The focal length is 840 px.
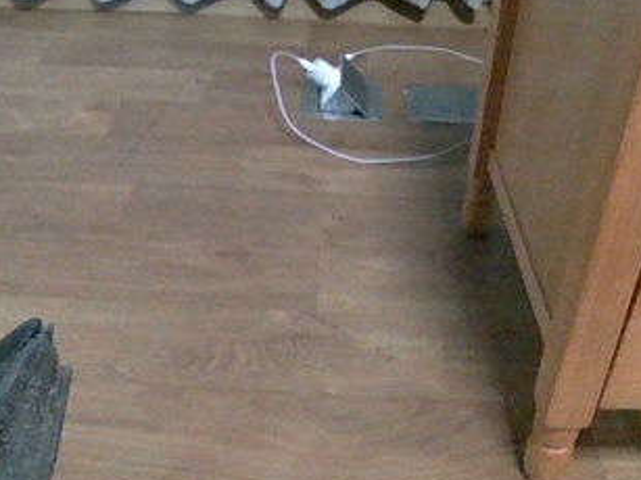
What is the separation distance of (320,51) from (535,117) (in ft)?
2.48

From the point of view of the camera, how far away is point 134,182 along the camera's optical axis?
3.569 ft

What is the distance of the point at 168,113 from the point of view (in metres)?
1.24

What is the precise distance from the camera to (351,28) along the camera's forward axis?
1.52m

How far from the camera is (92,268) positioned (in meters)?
0.96

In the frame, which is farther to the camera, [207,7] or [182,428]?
[207,7]

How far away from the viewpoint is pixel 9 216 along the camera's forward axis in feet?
3.35

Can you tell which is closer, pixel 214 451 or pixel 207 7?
pixel 214 451

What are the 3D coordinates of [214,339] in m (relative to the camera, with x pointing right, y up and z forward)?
(-0.111, -0.102, 0.874)

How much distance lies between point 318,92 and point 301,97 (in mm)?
28

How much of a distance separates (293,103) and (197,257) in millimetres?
394

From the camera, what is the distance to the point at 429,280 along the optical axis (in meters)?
0.96

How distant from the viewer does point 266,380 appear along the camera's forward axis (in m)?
0.83

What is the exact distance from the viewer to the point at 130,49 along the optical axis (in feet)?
4.63

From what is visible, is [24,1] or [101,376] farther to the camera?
[24,1]

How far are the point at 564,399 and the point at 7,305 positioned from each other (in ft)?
1.93

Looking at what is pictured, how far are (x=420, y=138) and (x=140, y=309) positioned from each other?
1.662 feet

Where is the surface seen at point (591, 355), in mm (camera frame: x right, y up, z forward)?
(199, -84, 617)

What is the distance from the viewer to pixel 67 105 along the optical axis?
1.24 meters

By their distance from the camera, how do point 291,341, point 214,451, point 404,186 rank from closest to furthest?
point 214,451
point 291,341
point 404,186

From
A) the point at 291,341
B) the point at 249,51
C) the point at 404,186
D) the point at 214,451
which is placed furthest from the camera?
the point at 249,51

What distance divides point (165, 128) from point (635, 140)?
0.82m

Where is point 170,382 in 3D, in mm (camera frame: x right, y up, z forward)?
(-147, -139, 825)
